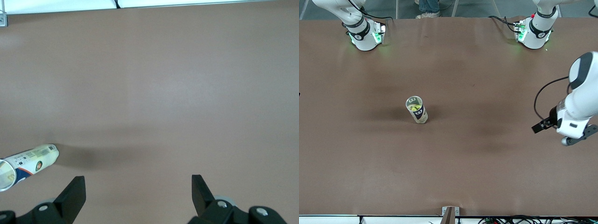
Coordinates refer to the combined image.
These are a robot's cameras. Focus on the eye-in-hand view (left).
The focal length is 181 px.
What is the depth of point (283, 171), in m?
0.611
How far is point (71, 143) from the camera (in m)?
0.630
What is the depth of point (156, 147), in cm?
62.1
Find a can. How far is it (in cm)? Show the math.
Pixel: (33, 158)
Edge pixels: (19, 153), (31, 175)
Apparent size = √((31 − 19)² + (175 − 153)²) = 25 px
Physical size ≈ 6.7 cm
Depth = focal length × physical size ÷ apparent size = 181 × 6.7 ÷ 25 = 48.5 cm
